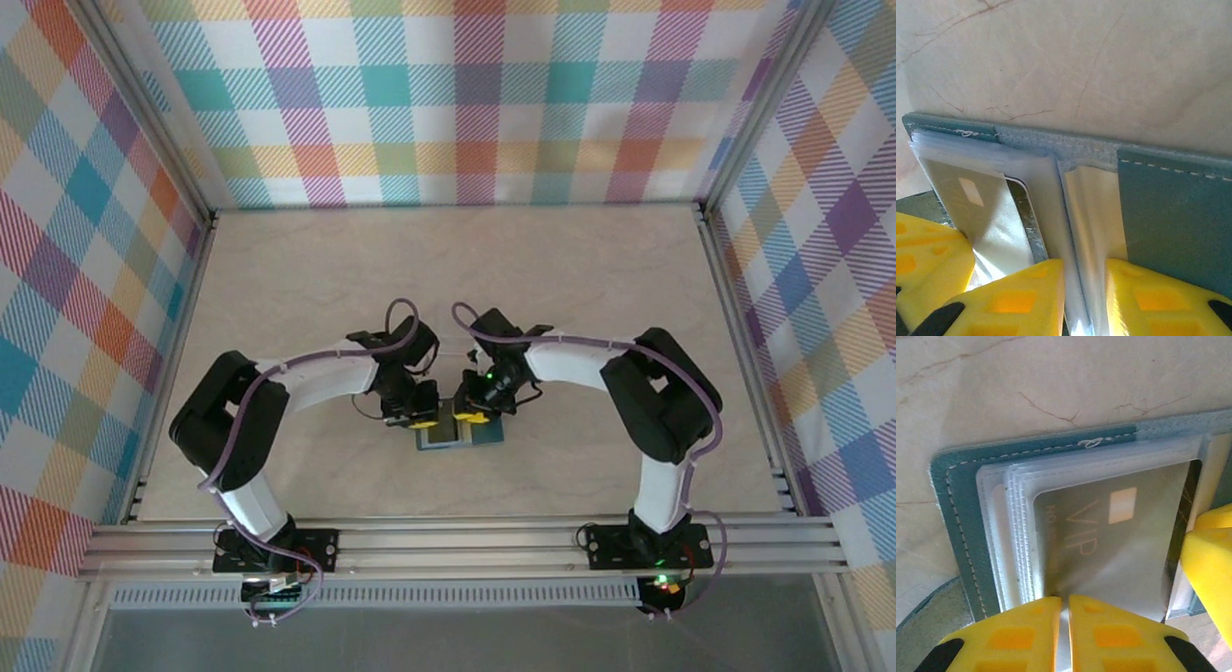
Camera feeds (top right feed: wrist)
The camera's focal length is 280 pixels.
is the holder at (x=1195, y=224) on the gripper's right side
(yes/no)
Yes
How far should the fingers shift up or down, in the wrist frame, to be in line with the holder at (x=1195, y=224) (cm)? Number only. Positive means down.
-3.3
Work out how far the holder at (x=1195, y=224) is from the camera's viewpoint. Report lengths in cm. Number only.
6.3
